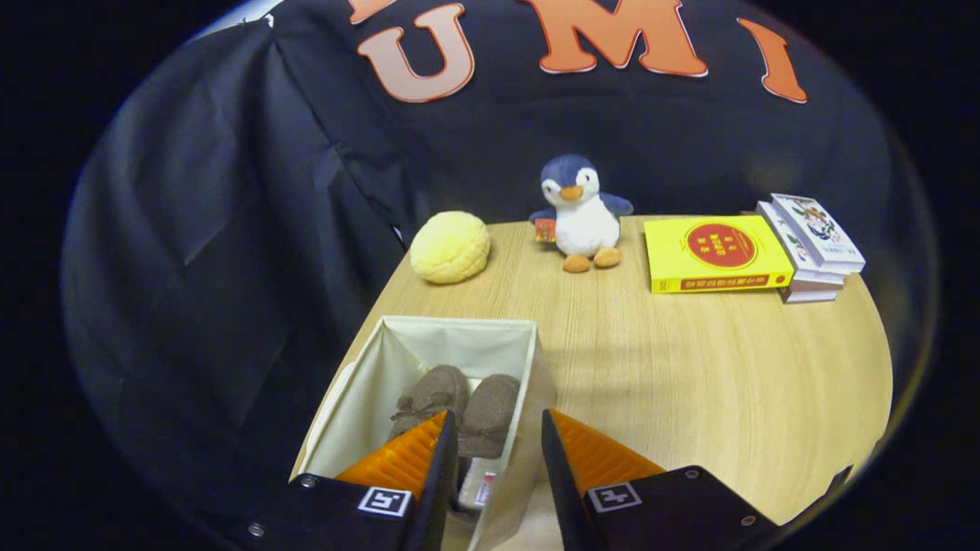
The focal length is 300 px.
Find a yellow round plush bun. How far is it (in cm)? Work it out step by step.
Pixel: (450, 246)
Edge pixels: (411, 247), (490, 247)
Span in pixels = 490 - 411 = 79 px
Physical span ≈ 15.2 cm
Depth = focal length * physical span / span in pixels = 300 * 15.2 / 79 = 57.7 cm
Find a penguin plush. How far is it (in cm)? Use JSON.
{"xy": [581, 212], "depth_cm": 49.2}
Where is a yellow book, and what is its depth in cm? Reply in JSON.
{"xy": [714, 254], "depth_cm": 42.1}
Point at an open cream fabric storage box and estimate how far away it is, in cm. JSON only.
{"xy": [462, 329], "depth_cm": 31.2}
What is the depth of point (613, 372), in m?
0.392
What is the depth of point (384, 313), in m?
0.627
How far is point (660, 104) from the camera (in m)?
0.454
